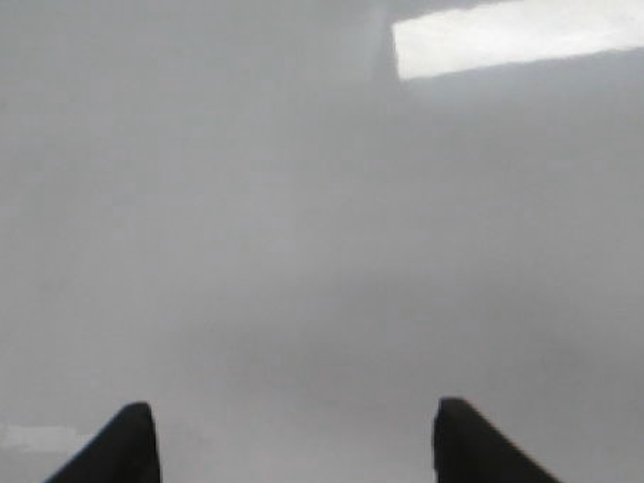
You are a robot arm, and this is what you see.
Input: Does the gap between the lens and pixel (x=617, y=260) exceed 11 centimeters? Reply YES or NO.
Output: YES
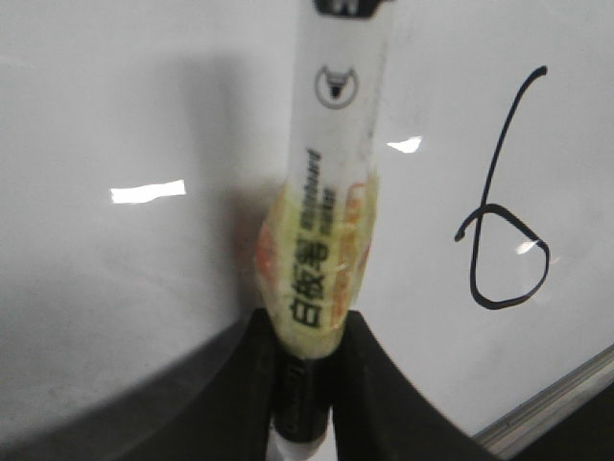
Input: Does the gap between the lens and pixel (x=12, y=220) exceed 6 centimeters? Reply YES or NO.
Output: YES
